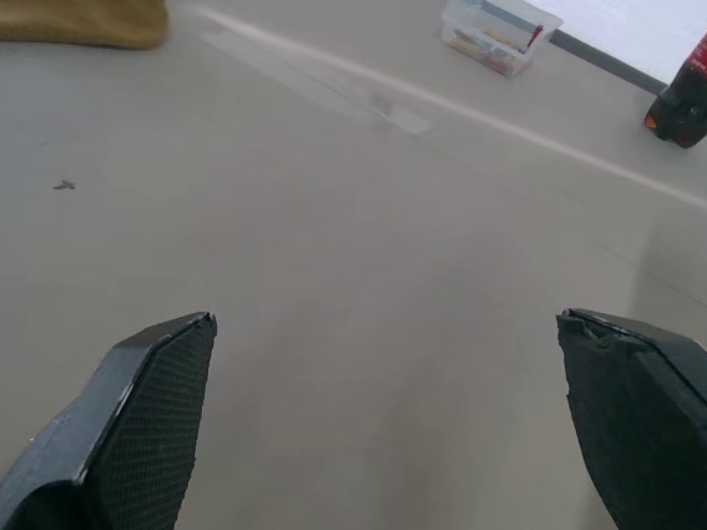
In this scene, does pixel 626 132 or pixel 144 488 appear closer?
pixel 144 488

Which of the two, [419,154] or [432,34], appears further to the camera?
[432,34]

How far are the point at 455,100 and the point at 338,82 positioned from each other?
10.8 centimetres

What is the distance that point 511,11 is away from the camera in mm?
544

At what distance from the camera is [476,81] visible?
469 mm

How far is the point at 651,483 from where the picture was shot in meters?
0.068

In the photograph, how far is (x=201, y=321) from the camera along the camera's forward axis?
0.308ft

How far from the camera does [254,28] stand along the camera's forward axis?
0.405m

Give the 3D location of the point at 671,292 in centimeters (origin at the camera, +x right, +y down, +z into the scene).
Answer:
(19.9, 1.7, 31.1)

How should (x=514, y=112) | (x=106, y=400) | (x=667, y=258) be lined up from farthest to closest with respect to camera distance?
(x=514, y=112) > (x=667, y=258) > (x=106, y=400)

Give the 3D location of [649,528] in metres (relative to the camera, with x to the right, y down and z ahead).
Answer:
(0.041, 0.037, 0.069)

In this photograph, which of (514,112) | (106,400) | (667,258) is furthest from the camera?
(514,112)

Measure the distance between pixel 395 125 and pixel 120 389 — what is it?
12.67 inches

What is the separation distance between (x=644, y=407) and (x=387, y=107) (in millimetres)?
333

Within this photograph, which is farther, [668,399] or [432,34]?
[432,34]

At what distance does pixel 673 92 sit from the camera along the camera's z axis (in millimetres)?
489

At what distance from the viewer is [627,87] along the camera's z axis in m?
0.596

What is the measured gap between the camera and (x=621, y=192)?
1.290 feet

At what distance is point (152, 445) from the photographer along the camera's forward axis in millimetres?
68

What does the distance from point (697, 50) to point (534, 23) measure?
0.157 metres

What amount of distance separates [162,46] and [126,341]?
1.075 ft

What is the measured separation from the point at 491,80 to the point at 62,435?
0.499m

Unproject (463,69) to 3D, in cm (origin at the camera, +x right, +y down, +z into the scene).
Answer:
(10.5, -18.8, 47.9)
